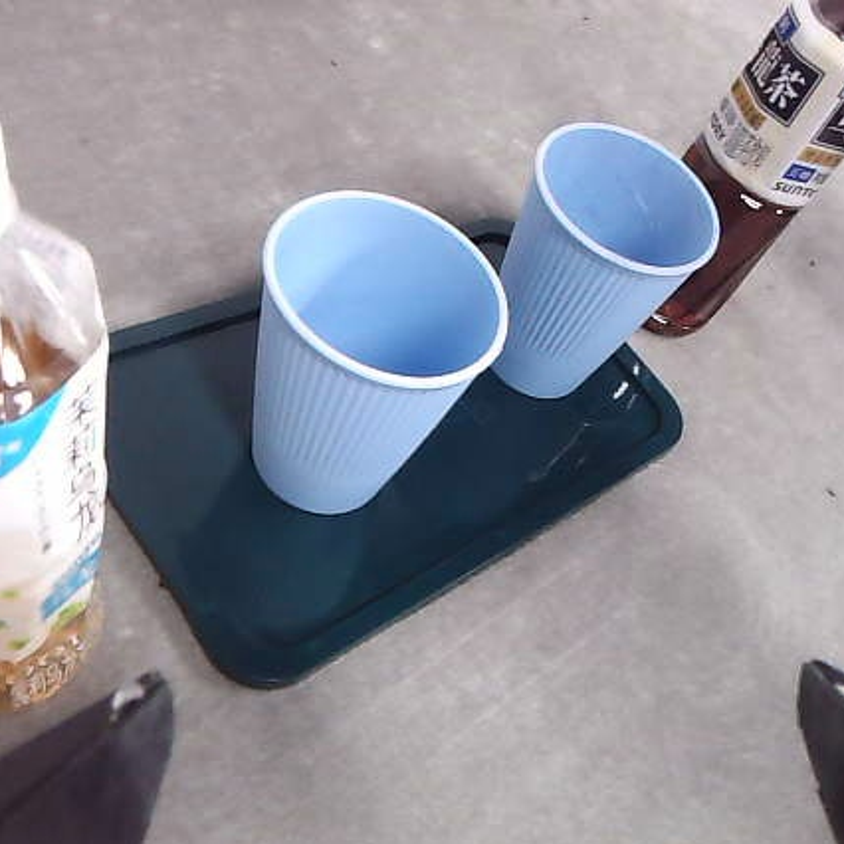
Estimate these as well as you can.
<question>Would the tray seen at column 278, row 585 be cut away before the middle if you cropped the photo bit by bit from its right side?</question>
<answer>no</answer>
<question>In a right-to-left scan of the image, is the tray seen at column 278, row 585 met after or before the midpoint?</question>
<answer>after</answer>
